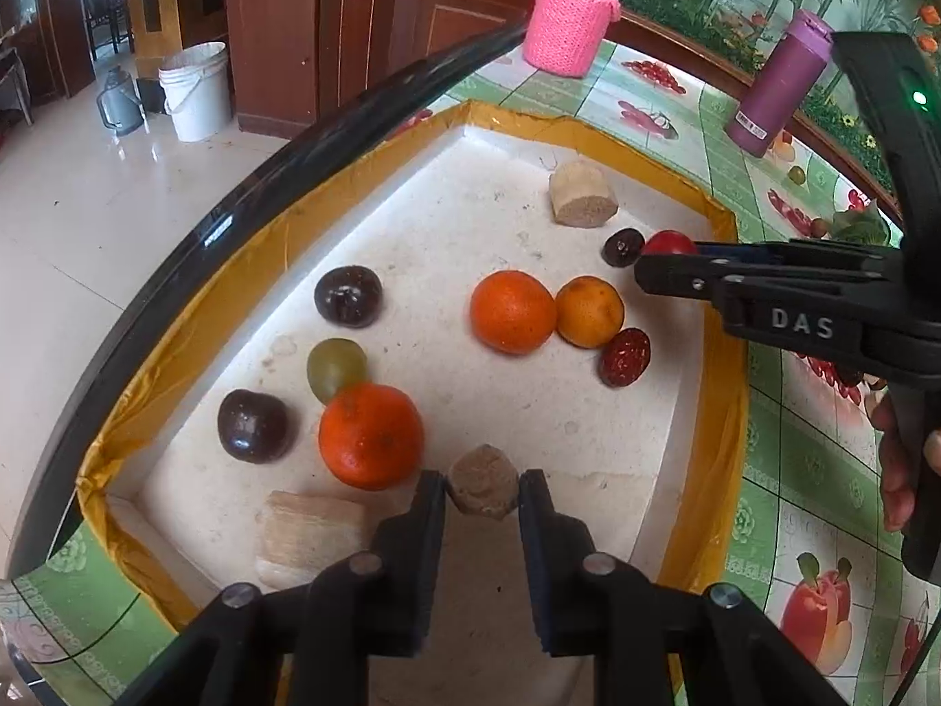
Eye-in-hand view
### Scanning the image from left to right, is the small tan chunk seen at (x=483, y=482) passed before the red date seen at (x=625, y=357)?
yes

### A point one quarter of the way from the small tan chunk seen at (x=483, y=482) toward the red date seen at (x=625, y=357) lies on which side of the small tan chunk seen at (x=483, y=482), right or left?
right

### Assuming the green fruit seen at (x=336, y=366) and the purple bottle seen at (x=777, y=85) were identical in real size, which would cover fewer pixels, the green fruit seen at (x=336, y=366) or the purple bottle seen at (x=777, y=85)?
the purple bottle

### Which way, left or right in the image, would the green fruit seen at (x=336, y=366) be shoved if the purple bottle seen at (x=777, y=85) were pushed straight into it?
left

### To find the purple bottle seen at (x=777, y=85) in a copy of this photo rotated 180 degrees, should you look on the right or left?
left

